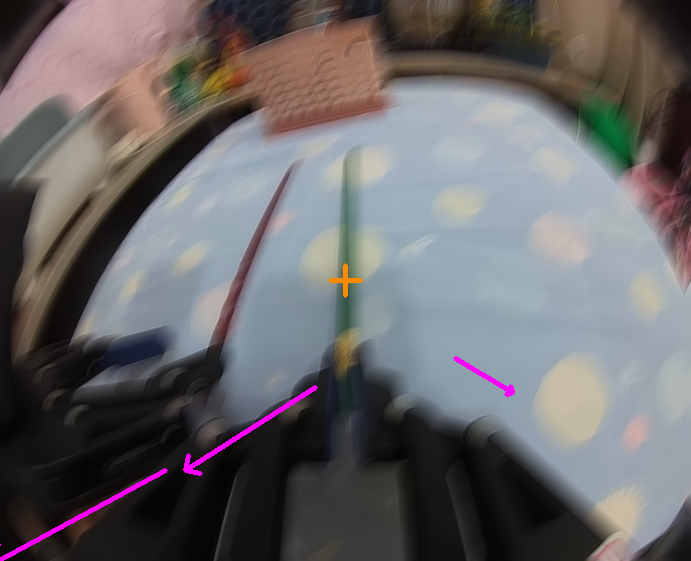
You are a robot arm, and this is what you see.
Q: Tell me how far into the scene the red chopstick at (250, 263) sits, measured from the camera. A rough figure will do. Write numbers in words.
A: nineteen centimetres
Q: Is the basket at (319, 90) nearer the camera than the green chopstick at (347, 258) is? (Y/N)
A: N
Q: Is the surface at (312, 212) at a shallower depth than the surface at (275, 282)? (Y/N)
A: N
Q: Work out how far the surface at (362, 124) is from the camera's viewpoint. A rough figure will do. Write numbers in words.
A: twenty-nine centimetres
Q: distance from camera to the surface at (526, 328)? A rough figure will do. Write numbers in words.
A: twelve centimetres
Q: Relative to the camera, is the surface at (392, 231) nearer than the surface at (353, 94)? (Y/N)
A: Y
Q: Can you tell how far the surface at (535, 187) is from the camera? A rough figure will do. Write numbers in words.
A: seventeen centimetres
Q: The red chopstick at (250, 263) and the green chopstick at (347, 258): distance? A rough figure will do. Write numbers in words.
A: seven centimetres
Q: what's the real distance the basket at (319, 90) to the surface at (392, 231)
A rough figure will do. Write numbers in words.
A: twenty-six centimetres
